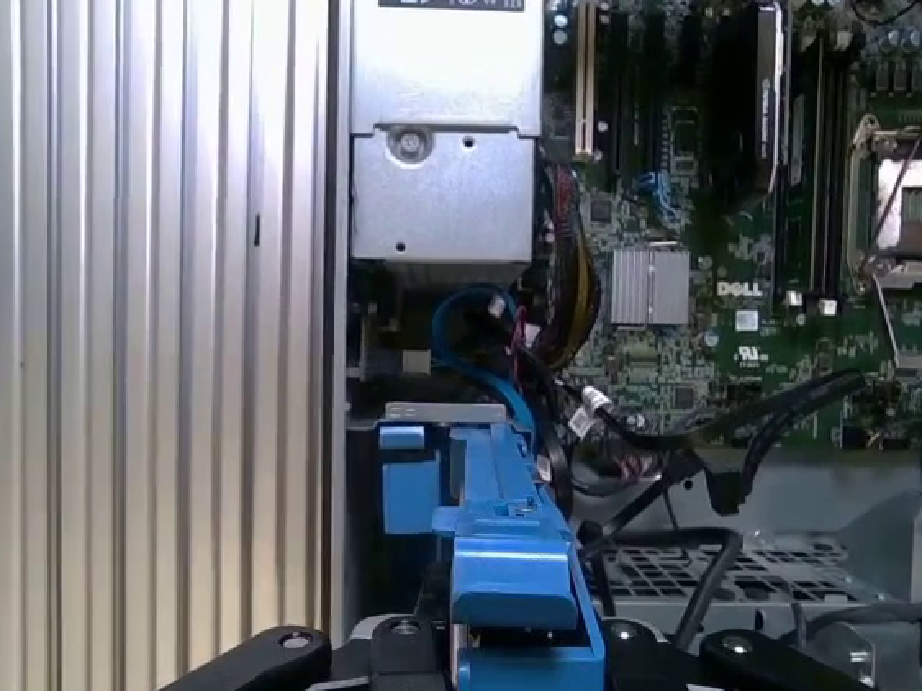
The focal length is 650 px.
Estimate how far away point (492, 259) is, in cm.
22.5
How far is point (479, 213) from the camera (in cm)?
22.4
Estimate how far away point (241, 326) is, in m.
0.388
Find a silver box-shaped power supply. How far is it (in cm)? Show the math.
Position in the image: (447, 61)
Edge pixels: (352, 134), (535, 138)
Size in pixels = sqrt((535 - 352)^2 + (138 - 134)^2) = 183 px
Actual size: about 6.3 cm
Depth = focal length * actual size / size in pixels = 650 * 6.3 / 183 = 22.4 cm
